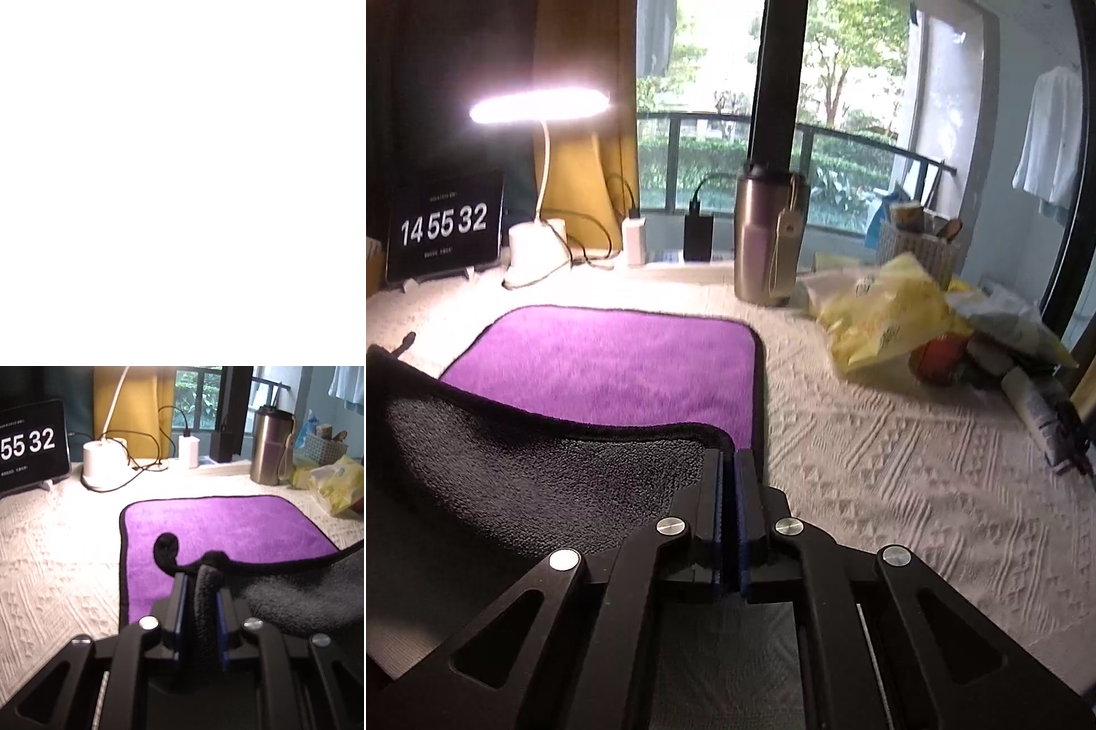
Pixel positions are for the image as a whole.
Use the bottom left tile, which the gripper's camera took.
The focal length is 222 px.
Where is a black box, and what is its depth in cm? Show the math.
Pixel: (223, 446)
Edges: (210, 445), (233, 448)
Apparent size = sqrt((233 - 210)^2 + (448 - 445)^2) = 23 px
True size ≈ 5.0 cm
Distance = focal length * true size / apparent size = 222 * 5.0 / 23 = 48.3 cm
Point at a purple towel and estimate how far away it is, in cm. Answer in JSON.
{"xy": [222, 528], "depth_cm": 30.6}
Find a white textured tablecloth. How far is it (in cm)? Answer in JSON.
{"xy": [20, 567], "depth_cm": 19.9}
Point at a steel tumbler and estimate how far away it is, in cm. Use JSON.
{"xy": [271, 448], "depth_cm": 41.0}
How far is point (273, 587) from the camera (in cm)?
13.6
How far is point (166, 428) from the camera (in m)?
0.454
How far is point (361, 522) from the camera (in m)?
0.362
